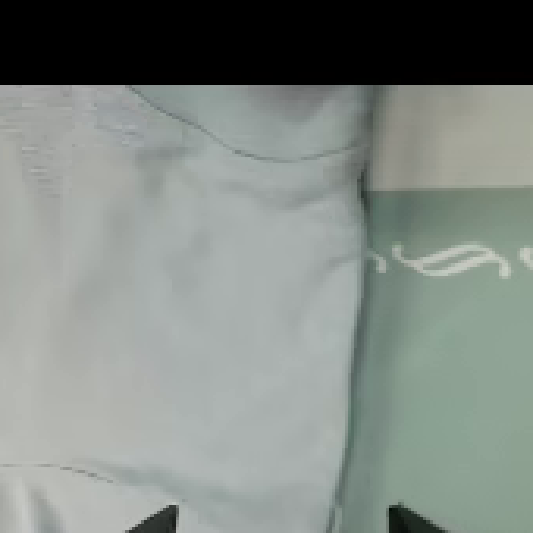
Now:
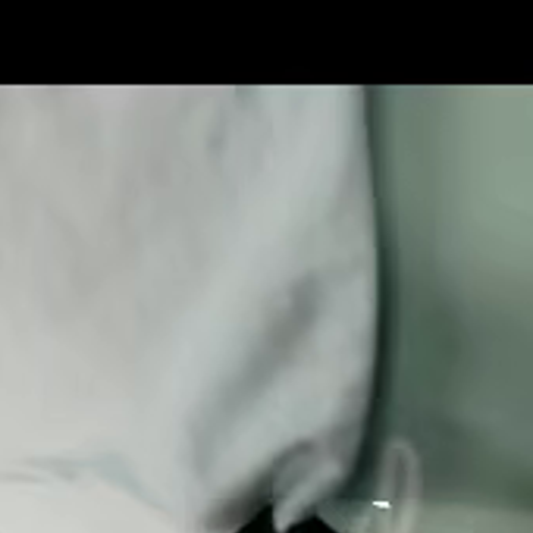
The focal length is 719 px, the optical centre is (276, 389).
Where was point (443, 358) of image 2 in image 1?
[367, 466]
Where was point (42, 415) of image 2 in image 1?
[109, 438]
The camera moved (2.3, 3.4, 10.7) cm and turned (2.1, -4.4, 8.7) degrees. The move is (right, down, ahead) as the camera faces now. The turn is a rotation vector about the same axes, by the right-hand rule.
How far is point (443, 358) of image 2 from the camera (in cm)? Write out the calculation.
In image 1: (367, 466)
Lens distortion: small
Without the rotation = (367, 466) rotated by (-2.1, 4.4, -8.7) degrees = (437, 475)
Disparity in y = 475 - 358 = 117 px
Pixels from centre = 475 - 389 = 86 px
Depth = (focal length × move down - pixels from centre × move ahead) / disparity = (719 × 3.4 - 86 × 10.7) / 117 = (2444.6 - 920.2) / 117 = 1524.4 / 117 = 13.0 cm
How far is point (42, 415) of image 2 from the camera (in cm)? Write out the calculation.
In image 1: (109, 438)
Lens distortion: small
Without the rotation = (109, 438) rotated by (-2.1, 4.4, -8.7) degrees = (177, 484)
Disparity in x = 177 - 42 = 135 px
Pixels from centre = 177 - 276 = -99 px
Depth = (focal length × move right - pixels from centre × move ahead) / disparity = (719 × 2.3 - (-99) × 10.7) / 135 = (1653.7 - (-1059.3)) / 135 = 2713 / 135 = 20.1 cm
